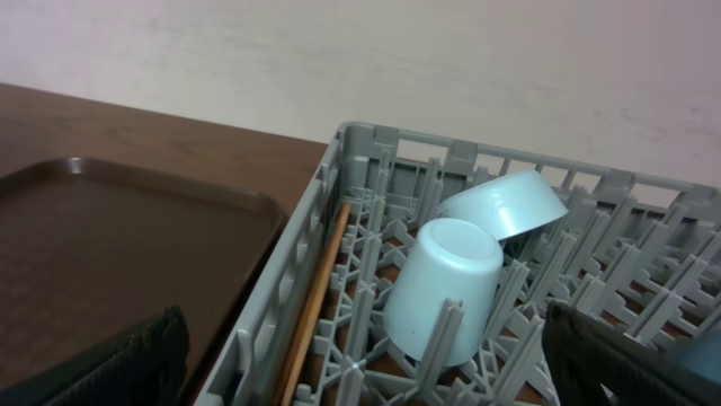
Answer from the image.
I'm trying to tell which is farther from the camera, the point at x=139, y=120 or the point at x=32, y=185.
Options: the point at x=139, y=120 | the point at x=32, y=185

the point at x=139, y=120

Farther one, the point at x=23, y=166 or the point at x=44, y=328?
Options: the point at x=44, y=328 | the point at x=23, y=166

the point at x=23, y=166

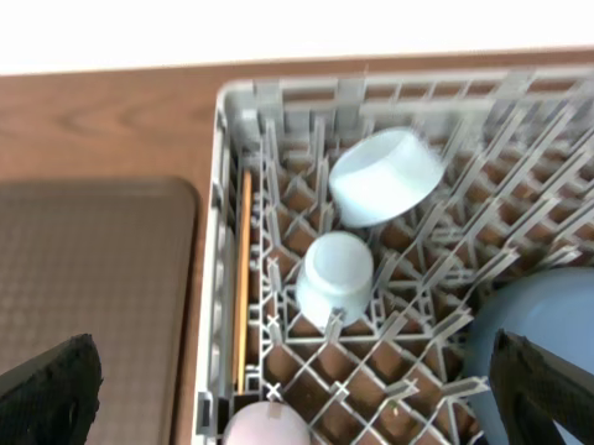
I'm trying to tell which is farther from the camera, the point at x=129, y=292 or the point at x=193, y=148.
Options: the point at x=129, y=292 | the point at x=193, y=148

the point at x=193, y=148

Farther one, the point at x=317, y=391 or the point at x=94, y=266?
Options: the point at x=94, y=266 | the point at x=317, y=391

the point at x=94, y=266

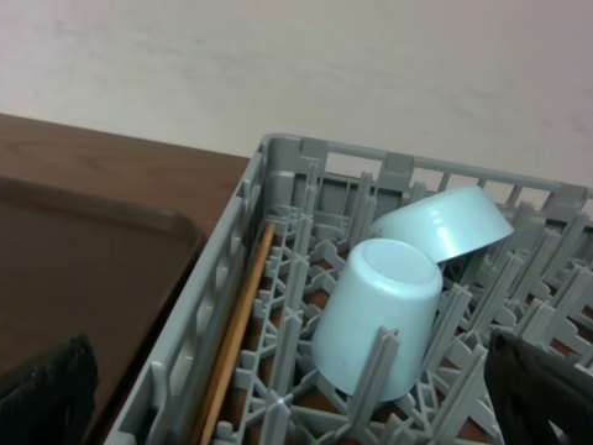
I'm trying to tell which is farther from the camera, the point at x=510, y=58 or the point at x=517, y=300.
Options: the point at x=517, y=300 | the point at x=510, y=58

the point at x=510, y=58

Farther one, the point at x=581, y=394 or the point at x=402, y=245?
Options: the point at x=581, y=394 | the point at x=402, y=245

the point at x=402, y=245

